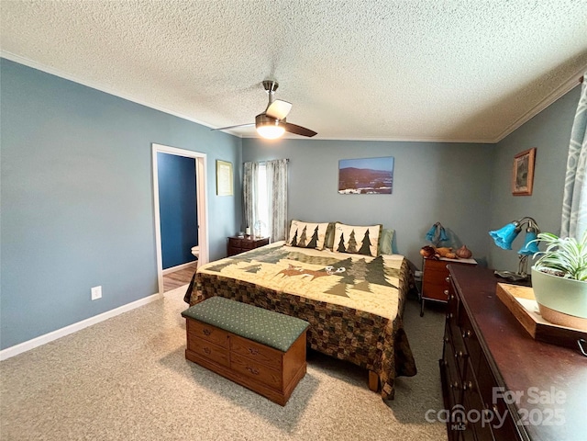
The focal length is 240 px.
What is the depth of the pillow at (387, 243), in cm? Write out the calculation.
Edge pixels: (387, 228), (385, 254)
Physical span ~ 38.2 cm
Span in the image = sqrt((387 - 385)**2 + (254 - 228)**2) = 26 px
Distance from the camera = focal length * physical span / span in the image = 240 * 38.2 / 26 = 352.6 cm
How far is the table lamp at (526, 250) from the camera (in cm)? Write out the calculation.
Edge pixels: (521, 218), (521, 281)
Physical span ~ 36.4 cm
Span in the image = 281 - 218 = 63 px
Distance from the camera = focal length * physical span / span in the image = 240 * 36.4 / 63 = 138.7 cm
